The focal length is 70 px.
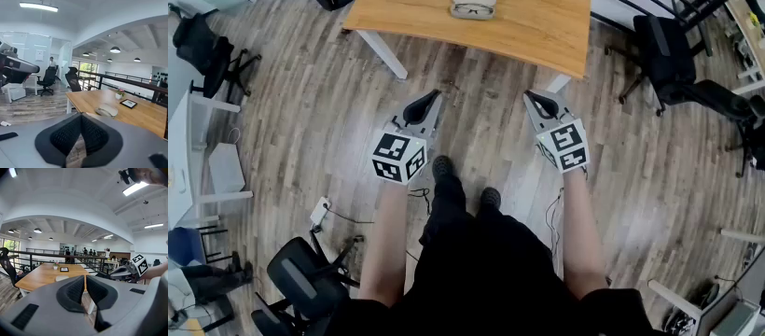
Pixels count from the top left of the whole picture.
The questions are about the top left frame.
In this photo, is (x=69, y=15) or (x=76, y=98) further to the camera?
(x=69, y=15)

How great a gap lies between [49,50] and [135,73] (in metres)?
6.331

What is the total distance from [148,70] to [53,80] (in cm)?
640.4

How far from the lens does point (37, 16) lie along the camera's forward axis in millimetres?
1967

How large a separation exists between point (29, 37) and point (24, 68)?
11.111ft

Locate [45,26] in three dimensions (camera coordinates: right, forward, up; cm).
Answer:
(-165.7, 230.3, 241.4)

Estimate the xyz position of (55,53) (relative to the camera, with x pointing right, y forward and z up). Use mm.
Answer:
(-1526, 3509, 1618)

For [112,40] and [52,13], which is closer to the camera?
[52,13]

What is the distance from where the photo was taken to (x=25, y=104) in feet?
5.281

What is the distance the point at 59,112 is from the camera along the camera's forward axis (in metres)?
1.689

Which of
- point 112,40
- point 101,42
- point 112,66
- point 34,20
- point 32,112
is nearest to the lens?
point 32,112

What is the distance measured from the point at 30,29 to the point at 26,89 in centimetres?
252.1

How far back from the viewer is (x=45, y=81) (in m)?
2.491

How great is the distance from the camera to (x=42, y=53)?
8.735 feet

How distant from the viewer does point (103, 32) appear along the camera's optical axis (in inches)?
65.79

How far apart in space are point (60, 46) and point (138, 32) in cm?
441.8

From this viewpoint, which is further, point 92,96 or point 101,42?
point 101,42

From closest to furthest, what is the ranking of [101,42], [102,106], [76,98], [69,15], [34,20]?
[102,106] → [76,98] → [34,20] → [69,15] → [101,42]

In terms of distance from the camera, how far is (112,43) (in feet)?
14.907

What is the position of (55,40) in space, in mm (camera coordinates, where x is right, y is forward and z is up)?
(-1325, 2835, 1974)

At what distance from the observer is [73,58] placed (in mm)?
5357

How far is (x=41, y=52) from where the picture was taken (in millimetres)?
2610

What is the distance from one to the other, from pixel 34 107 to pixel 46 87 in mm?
1248
